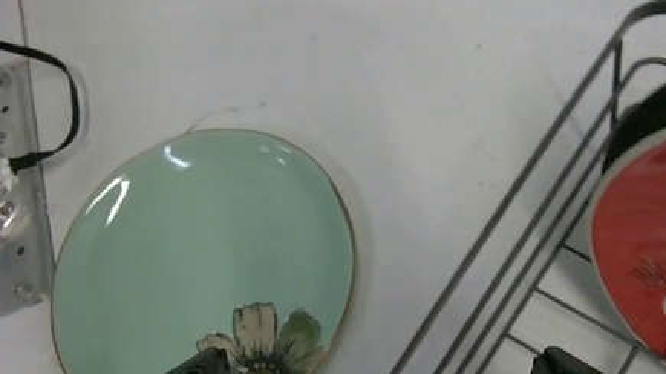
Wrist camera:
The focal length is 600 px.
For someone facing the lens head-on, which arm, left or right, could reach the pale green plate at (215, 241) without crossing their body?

right

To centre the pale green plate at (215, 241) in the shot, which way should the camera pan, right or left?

left

